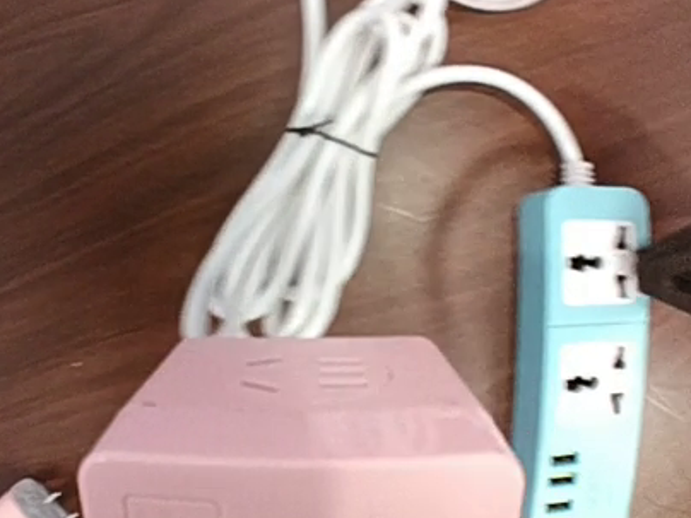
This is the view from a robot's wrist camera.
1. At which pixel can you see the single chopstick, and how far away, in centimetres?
I don't see the single chopstick anywhere in the frame.
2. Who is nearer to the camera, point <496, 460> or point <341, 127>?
Should be point <496, 460>.
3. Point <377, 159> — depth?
It's about 24.6 centimeters away.
